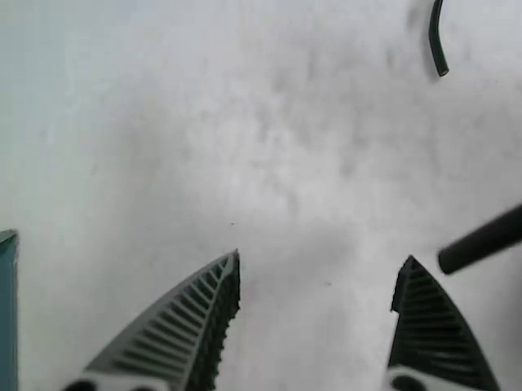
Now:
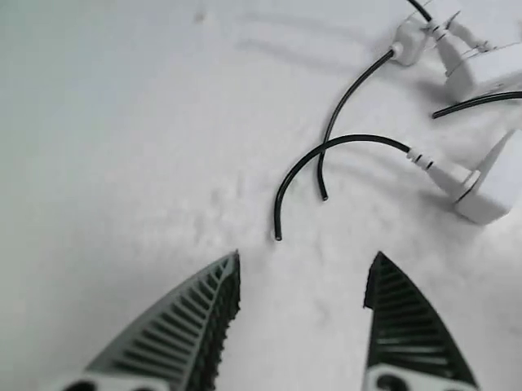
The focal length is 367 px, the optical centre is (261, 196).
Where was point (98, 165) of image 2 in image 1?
[124, 45]
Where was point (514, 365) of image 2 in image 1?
out of view
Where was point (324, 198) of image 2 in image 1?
[441, 72]
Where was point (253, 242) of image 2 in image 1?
[334, 141]
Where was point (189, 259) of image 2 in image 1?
[251, 166]
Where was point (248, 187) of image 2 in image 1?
[324, 63]
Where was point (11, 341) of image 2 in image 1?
[60, 262]
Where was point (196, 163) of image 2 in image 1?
[249, 32]
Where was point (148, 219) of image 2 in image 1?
[193, 115]
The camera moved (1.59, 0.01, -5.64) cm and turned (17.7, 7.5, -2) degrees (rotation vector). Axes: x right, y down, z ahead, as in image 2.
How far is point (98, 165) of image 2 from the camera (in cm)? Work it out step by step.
Match in image 1: (124, 45)
Lens distortion: small
Without the rotation = (124, 45) rotated by (-17.7, -7.5, 2) degrees = (83, 156)
Disparity in x = 83 − 98 = -15 px
Pixels from centre = 83 − 261 = -178 px
Depth = (focal length × move right − pixels from centre × move ahead) / disparity = (367 × 1.59 − (-178) × (-5.64)) / (-15) = (583.53 − 1003.92) / (-15) = -420.39 / (-15) = 28.0 cm
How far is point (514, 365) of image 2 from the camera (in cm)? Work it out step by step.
Match in image 1: out of view, so can't triangulate
Estimated depth ≈ 17.6 cm
